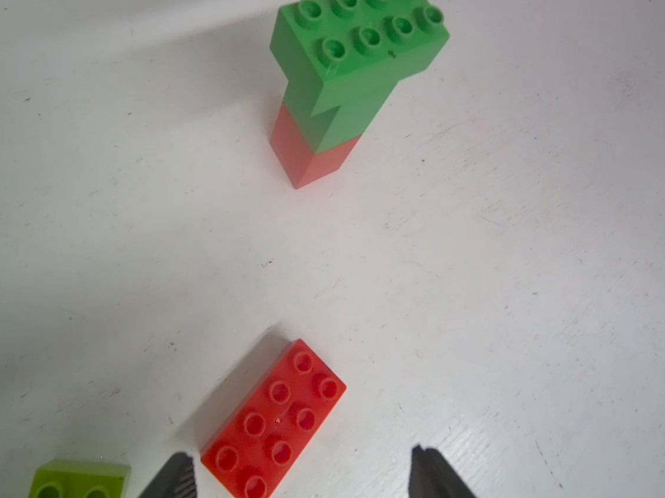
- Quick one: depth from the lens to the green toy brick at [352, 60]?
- 5.5 inches
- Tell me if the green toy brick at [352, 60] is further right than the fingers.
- Yes
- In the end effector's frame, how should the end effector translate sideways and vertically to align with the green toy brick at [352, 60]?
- Right 0.6 inches, then up 3.2 inches
